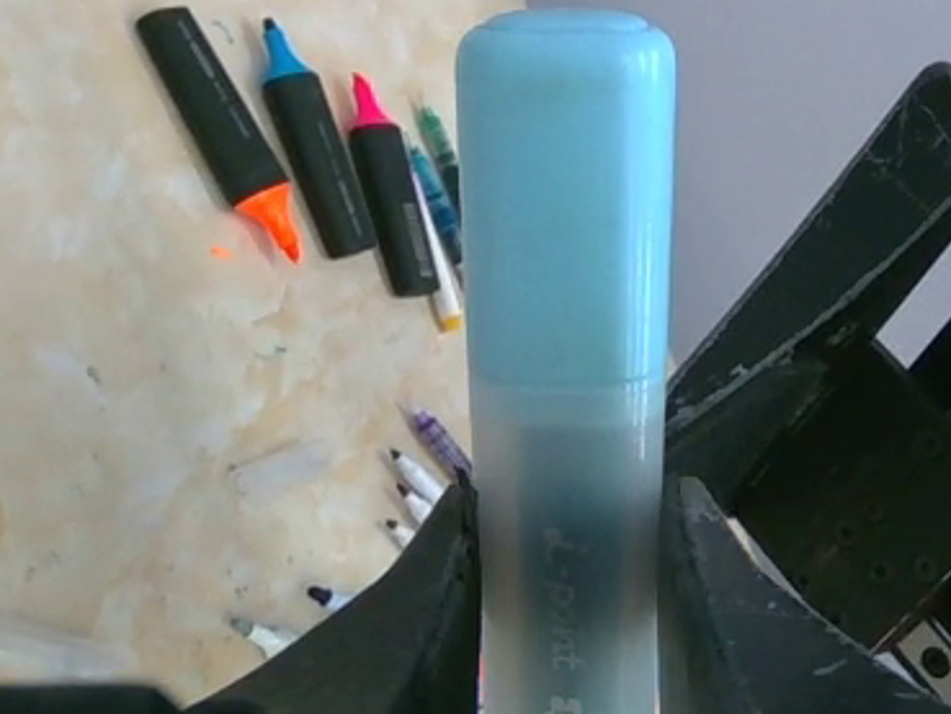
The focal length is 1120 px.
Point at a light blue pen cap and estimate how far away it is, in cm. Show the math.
Location: (565, 70)
Edge pixels: (565, 11), (565, 385)
Size in pixels = 385 − 11 = 374 px
Real size ≈ 4.1 cm
Distance from the camera = focal length × real size / size in pixels = 1120 × 4.1 / 374 = 12.3 cm
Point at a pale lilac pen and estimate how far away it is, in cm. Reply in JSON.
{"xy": [421, 418], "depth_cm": 45.7}
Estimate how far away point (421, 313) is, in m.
0.483
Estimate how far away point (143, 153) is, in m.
0.382
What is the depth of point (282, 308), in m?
0.415
